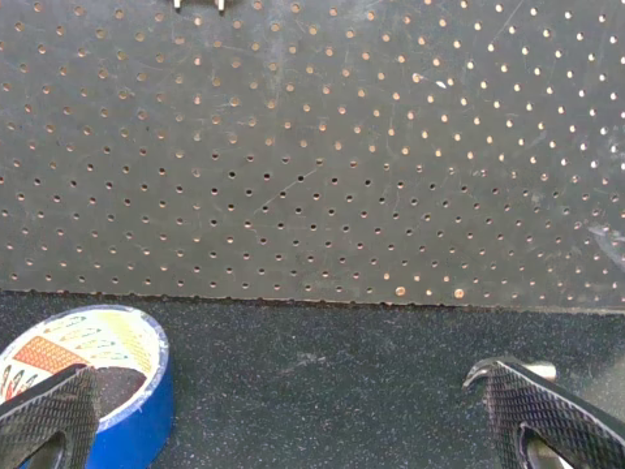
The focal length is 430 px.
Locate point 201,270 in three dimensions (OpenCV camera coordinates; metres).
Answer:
(-0.089, 0.029, 0.337)

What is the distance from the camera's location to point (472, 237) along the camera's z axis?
0.352m

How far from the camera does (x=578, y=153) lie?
33.9cm

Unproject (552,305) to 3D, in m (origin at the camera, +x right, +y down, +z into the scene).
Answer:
(0.211, 0.063, 0.383)

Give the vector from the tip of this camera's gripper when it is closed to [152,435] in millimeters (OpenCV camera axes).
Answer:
(-80, 75, 121)

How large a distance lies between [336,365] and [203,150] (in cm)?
18.1

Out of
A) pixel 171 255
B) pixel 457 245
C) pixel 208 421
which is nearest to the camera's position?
pixel 208 421

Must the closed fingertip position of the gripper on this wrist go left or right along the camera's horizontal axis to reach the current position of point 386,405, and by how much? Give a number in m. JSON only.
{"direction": "right", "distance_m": 0.052}

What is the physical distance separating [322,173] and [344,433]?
17.7 centimetres

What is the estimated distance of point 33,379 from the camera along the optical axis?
0.712ft

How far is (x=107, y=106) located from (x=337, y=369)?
24.3 centimetres

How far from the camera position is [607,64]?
12.61 inches

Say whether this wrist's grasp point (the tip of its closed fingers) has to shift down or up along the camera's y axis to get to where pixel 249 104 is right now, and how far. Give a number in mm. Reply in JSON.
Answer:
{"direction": "up", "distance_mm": 122}

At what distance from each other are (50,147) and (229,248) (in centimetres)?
14.7

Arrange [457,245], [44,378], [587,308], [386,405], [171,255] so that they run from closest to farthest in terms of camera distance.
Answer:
[44,378], [386,405], [171,255], [457,245], [587,308]

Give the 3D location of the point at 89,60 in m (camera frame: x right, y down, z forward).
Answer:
(-0.150, -0.117, 0.279)

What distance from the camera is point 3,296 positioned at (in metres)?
0.324

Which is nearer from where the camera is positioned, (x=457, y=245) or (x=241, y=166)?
(x=241, y=166)

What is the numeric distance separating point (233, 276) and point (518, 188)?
9.31 inches

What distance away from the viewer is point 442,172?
1.083 ft

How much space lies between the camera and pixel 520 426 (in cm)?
8.6

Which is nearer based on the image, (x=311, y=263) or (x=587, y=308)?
(x=311, y=263)

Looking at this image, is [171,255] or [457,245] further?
[457,245]

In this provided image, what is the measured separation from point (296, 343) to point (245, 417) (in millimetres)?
73

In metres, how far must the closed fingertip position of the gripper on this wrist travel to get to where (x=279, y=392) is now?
0.192

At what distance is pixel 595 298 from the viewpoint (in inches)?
15.17

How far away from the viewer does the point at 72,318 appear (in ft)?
0.806
